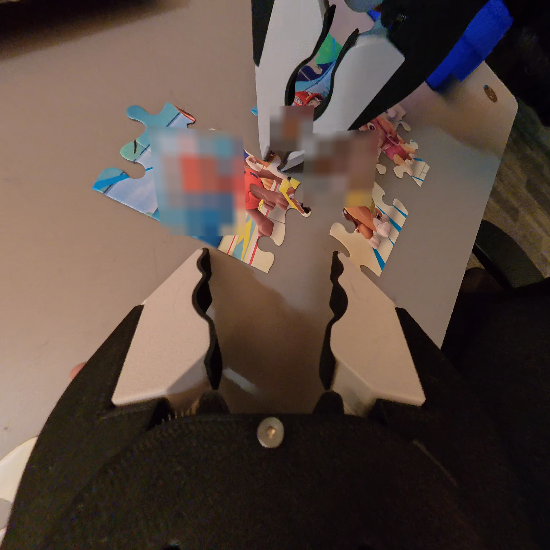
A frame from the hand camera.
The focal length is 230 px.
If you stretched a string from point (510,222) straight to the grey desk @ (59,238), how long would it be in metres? 2.408
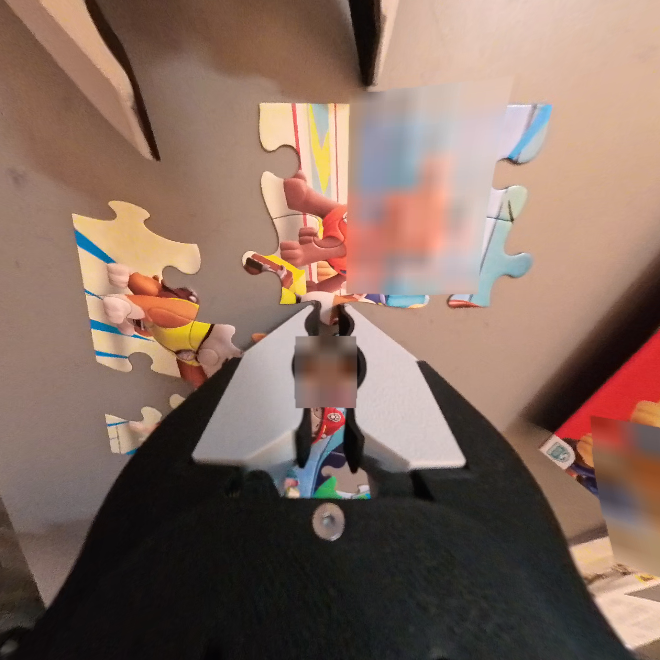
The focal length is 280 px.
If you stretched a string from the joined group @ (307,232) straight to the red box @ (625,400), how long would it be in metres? 0.186
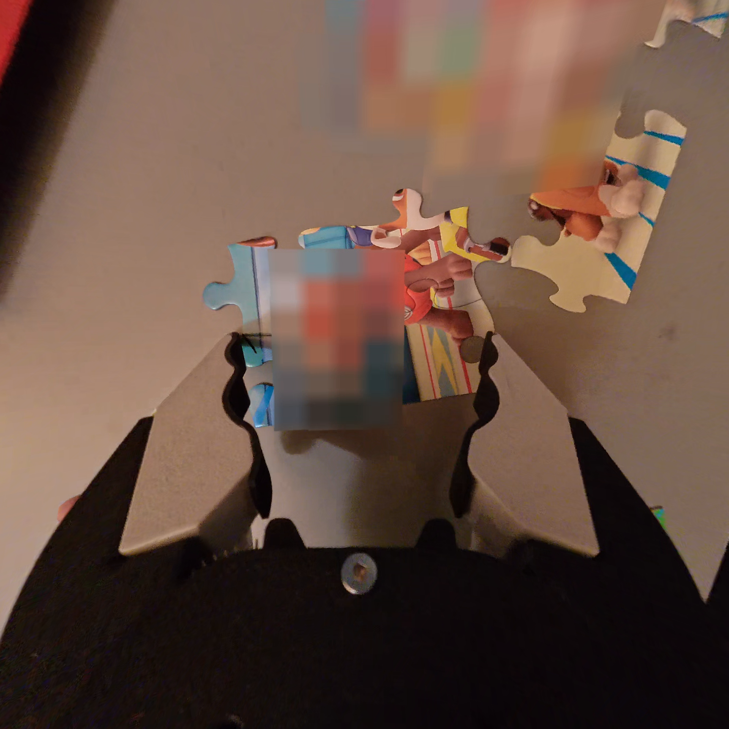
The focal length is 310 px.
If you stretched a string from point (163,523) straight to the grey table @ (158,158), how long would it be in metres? 0.165
